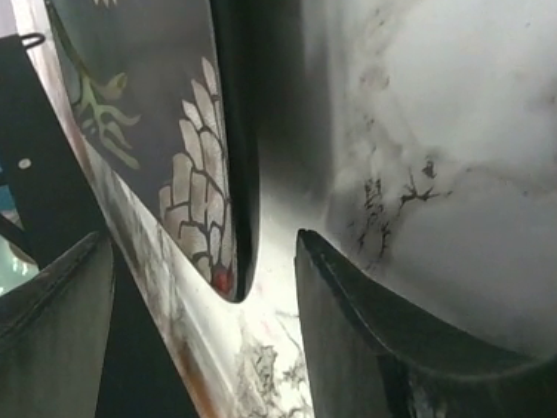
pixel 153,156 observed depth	21.9 cm
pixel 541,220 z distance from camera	9.4 cm
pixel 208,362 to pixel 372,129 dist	26.0 cm
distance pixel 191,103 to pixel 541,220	11.6 cm
